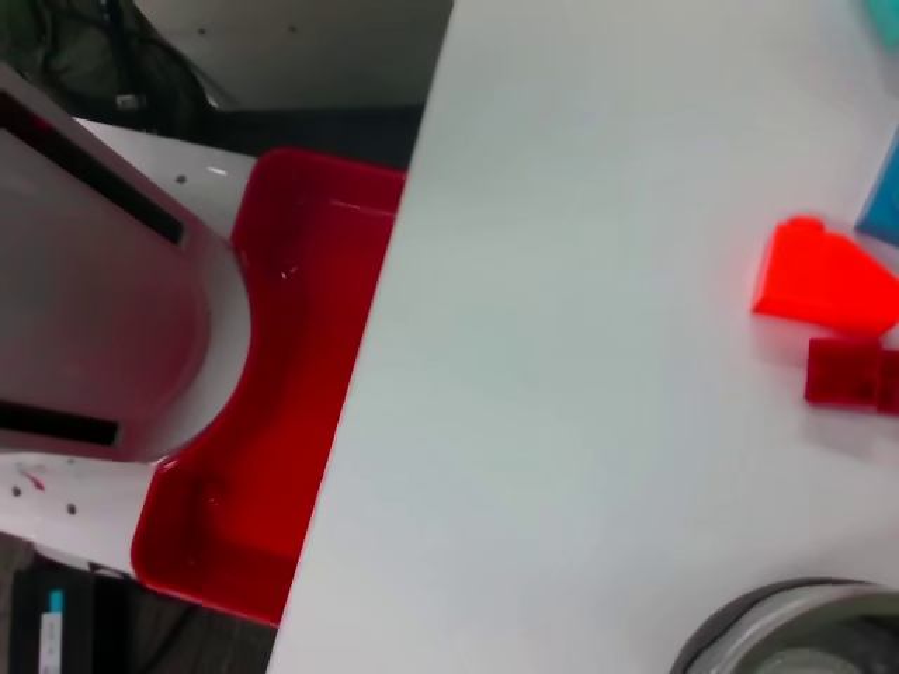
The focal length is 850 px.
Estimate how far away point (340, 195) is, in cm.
74.0
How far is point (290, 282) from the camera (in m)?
0.73
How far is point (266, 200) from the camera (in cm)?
72.3
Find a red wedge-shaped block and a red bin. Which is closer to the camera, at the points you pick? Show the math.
Red wedge-shaped block: pixel (829, 278), depth ≈ 20.6 cm
Red bin: pixel (281, 450), depth ≈ 69.2 cm
Compare the depths: 20.6 < 69.2
Closer: red wedge-shaped block
